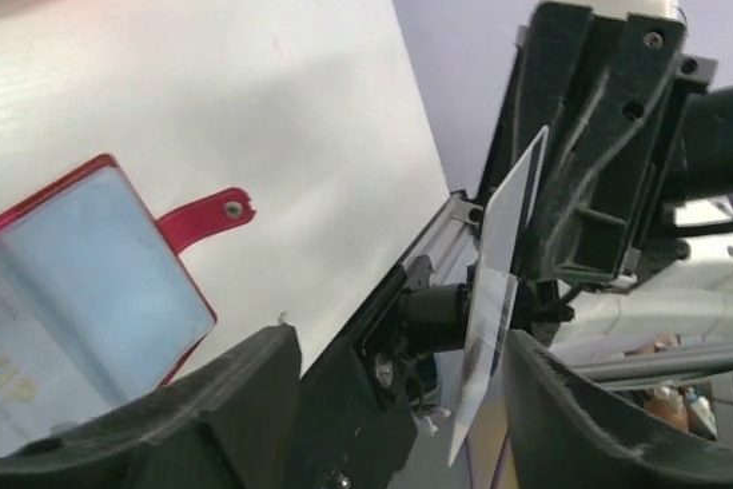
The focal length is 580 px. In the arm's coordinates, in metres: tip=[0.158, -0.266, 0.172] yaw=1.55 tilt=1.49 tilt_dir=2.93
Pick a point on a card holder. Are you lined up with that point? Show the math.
Card holder: at (36, 326)
Going straight down, the gripper lands at: (12, 399)
Offset right in the picture: about 0.000 m
Offset up in the picture: about 0.029 m
Picture right, in the arm's axes = (cos(yaw), sin(yaw)) = (cos(1.55), sin(1.55)) = (0.021, 1.000)
Picture up, in the arm's axes = (-sin(yaw), cos(yaw)) = (-1.000, 0.021)
Move = offset right * picture right + offset up * picture up = 0.000 * (0.021, 1.000) + 0.029 * (-1.000, 0.021) = (-0.029, 0.001) m
Target = tip + move = (0.158, -0.266) + (-0.029, 0.001) = (0.129, -0.265) m
Length of the move = sqrt((-0.029)^2 + 0.001^2) = 0.029 m
Lined up (within 0.02 m)? 0.029 >= 0.02, so no
